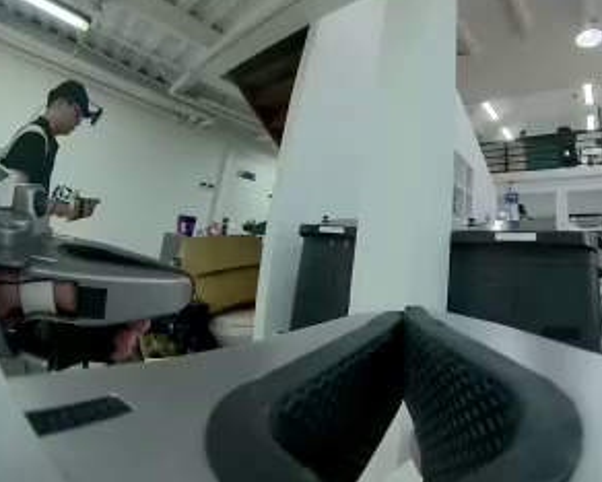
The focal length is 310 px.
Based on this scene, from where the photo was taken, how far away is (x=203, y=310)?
5.641ft

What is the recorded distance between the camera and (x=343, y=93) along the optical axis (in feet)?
6.000

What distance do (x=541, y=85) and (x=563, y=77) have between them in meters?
0.483

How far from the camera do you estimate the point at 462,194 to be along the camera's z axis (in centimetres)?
253.7

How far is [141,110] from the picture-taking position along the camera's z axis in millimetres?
3619

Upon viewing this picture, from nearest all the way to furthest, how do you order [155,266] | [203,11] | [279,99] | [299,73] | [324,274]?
[155,266]
[324,274]
[299,73]
[203,11]
[279,99]

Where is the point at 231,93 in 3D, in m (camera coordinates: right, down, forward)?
(-0.791, -1.484, 3.132)

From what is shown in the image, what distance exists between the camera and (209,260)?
1.933 meters

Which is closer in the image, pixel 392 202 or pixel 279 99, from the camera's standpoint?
pixel 392 202

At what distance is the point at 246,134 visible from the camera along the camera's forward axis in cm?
431.2

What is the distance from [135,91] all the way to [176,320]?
9.081ft

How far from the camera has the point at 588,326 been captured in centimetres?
70.0

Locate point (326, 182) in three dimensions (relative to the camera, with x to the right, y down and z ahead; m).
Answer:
(0.141, -0.335, 1.813)

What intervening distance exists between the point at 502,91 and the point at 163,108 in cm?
590.1

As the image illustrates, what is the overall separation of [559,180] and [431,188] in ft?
17.227

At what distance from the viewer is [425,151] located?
86.1 centimetres

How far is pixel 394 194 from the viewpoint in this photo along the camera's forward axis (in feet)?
2.889

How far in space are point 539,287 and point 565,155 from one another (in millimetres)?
5577

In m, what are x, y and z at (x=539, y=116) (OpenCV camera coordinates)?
(4.656, -2.336, 4.626)

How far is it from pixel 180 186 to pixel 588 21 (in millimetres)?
7301

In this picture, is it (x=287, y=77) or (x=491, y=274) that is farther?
(x=287, y=77)

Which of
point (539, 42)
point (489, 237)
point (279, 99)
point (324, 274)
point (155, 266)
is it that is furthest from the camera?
point (539, 42)

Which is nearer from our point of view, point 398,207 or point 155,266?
point 155,266
